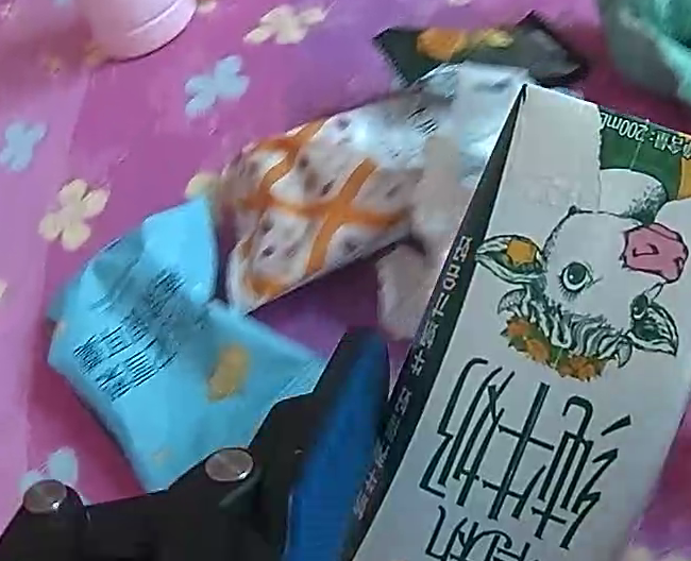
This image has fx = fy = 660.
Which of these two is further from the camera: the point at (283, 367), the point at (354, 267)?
the point at (354, 267)
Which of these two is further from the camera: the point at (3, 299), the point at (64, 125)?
the point at (64, 125)
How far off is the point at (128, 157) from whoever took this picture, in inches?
12.3 inches
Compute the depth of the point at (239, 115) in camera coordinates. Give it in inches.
12.2 inches
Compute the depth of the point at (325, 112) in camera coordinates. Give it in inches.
11.8 inches
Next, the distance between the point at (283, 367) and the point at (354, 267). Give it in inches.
2.3 inches
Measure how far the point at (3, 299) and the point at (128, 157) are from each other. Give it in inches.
3.7 inches
